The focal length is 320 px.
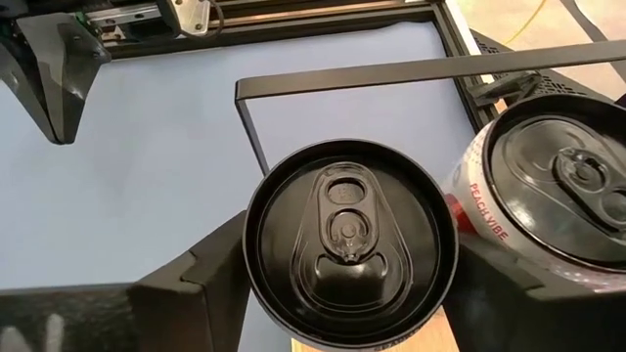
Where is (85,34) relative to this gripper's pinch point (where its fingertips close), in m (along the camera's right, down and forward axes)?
(-0.170, -0.117, 0.107)

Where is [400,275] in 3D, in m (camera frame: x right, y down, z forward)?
(0.023, 0.026, 0.085)

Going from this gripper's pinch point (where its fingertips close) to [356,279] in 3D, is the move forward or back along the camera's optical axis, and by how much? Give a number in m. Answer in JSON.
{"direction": "back", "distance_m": 0.025}

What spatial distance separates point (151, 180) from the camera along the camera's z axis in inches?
12.68

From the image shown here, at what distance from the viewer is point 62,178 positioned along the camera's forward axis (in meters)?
0.33

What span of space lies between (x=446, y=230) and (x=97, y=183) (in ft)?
1.16

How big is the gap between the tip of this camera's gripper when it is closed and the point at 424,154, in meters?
0.23

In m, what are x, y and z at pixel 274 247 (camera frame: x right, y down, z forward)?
(-0.012, 0.020, 0.090)

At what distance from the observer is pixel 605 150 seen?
9.0cm

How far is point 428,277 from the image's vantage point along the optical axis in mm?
86

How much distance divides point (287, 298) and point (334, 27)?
1.266 feet

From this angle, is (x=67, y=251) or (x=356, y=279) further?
(x=67, y=251)

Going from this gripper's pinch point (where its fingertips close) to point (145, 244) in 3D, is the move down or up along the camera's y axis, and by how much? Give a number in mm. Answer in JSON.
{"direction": "down", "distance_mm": 44}

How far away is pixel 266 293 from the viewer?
0.08m

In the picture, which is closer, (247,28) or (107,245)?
(107,245)

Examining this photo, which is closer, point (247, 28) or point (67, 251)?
point (67, 251)

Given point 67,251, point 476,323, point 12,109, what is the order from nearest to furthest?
1. point 476,323
2. point 67,251
3. point 12,109

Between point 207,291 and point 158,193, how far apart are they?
0.28 meters

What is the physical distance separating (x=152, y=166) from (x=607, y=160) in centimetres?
35.0

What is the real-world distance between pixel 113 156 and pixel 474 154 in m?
0.36

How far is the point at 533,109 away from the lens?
0.10 m

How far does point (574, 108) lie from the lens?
9.6 cm

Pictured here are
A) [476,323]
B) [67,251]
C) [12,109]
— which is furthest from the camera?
[12,109]

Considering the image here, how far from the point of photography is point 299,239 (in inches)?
3.52

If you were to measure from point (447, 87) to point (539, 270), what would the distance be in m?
0.32

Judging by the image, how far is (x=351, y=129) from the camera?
336 mm

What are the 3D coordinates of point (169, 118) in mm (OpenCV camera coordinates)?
(-166, -67, 356)
